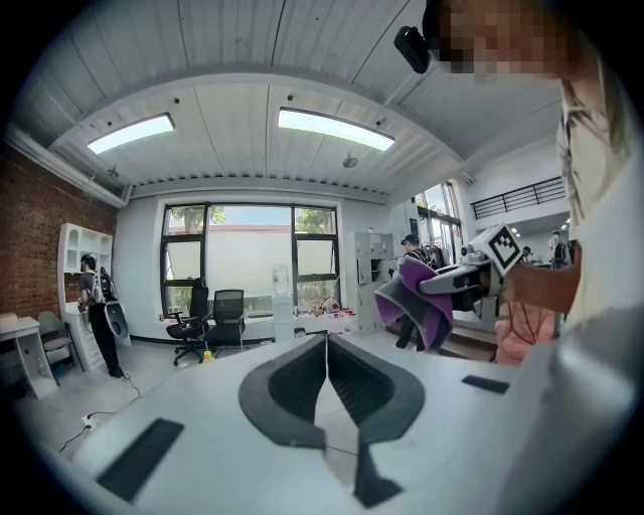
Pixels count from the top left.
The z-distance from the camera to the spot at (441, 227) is 15 ft.
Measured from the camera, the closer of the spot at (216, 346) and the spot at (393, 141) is the spot at (393, 141).
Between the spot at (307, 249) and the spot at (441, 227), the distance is 16 ft.
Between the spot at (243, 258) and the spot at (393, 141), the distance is 10 ft.
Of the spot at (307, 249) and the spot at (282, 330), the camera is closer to the spot at (282, 330).
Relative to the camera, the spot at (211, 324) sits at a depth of 7 ft.
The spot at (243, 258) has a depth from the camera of 9 ft.
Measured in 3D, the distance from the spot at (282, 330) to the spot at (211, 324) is 4 ft.
